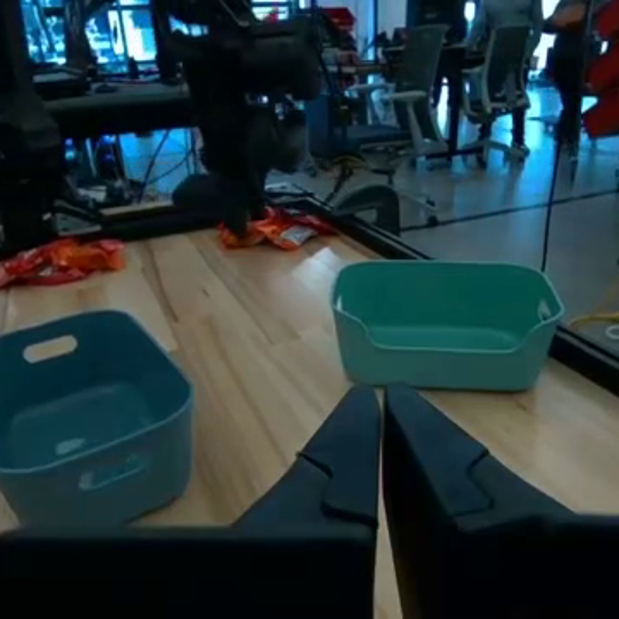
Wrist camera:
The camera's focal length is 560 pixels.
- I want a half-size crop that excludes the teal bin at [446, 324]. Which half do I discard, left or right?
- Right.
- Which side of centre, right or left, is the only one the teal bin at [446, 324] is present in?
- Right.
